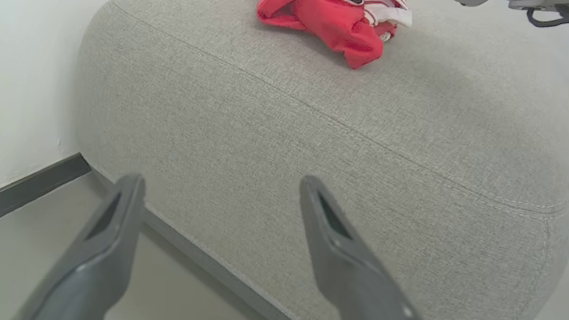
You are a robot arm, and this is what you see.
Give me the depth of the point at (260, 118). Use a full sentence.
Looking through the camera, the point at (260, 118) is about 370 mm away.
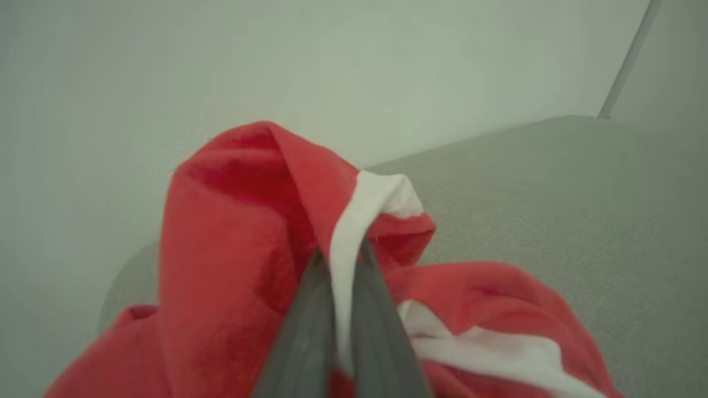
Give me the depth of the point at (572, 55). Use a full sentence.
Looking through the camera, the point at (572, 55) is about 545 mm away.
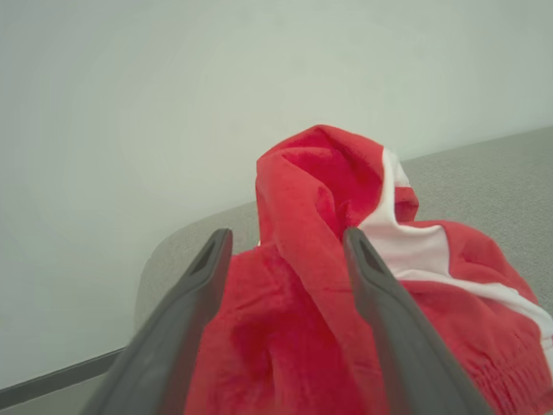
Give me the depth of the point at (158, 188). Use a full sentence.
Looking through the camera, the point at (158, 188) is about 419 mm away.
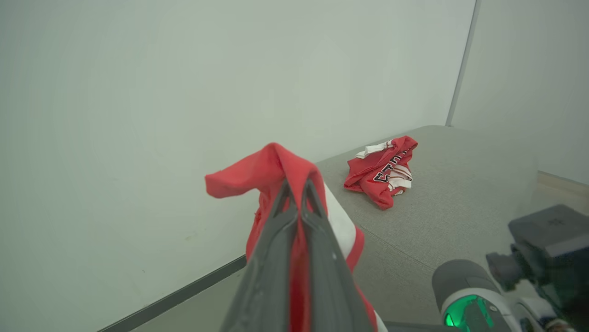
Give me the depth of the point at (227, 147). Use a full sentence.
Looking through the camera, the point at (227, 147) is about 608 mm away.
